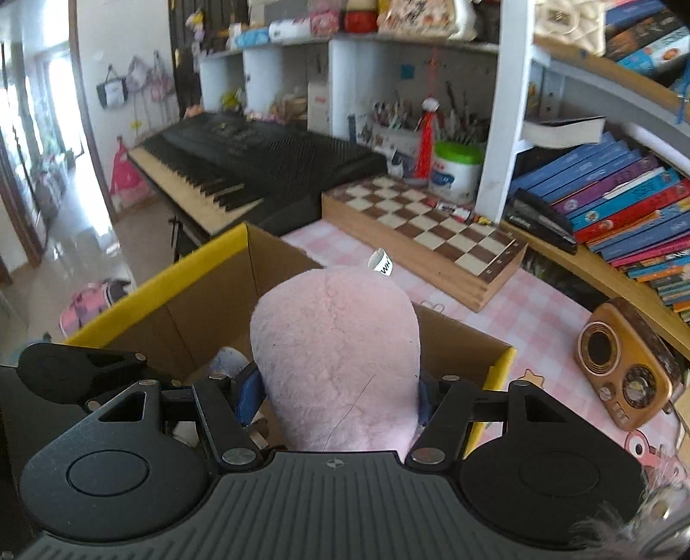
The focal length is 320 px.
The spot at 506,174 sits 15.1 inches from the camera.
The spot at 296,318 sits 4.3 inches from the camera.
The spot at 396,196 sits 18.8 inches from the camera.
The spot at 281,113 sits 34.0 inches from the camera.
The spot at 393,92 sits 27.2 inches from the camera.
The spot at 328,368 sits 3.9 inches from the camera.
